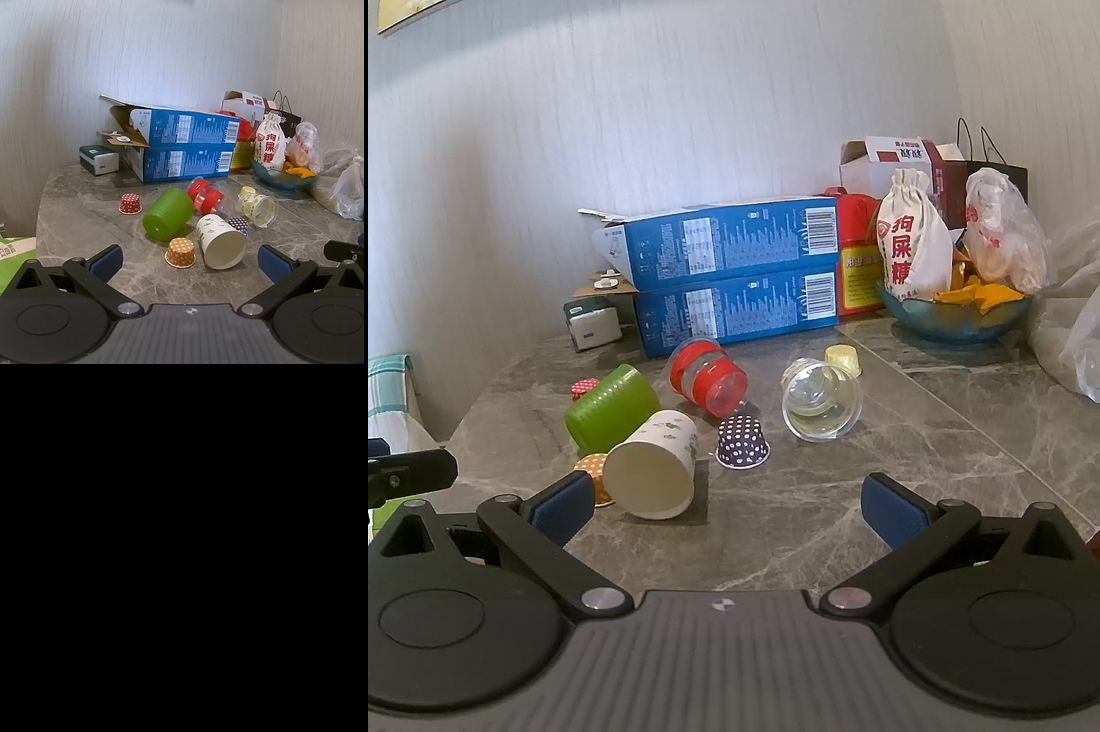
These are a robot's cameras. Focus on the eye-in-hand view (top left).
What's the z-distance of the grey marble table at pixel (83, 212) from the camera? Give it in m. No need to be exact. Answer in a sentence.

The distance between the camera and the grey marble table at pixel (83, 212) comes out to 0.41 m.

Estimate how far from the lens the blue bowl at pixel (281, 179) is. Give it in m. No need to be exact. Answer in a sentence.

Looking through the camera, the blue bowl at pixel (281, 179) is about 0.61 m away.

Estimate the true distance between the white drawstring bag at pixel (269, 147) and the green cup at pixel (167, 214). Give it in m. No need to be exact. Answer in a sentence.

The distance separating the white drawstring bag at pixel (269, 147) and the green cup at pixel (167, 214) is roughly 0.44 m.

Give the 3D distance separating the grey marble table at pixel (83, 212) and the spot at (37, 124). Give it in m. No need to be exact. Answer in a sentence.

A string stretched from the grey marble table at pixel (83, 212) to the spot at (37, 124) would measure 0.41 m.

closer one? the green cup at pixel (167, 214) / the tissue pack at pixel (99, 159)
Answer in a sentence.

Of the green cup at pixel (167, 214) and the tissue pack at pixel (99, 159), the camera is closer to the green cup.

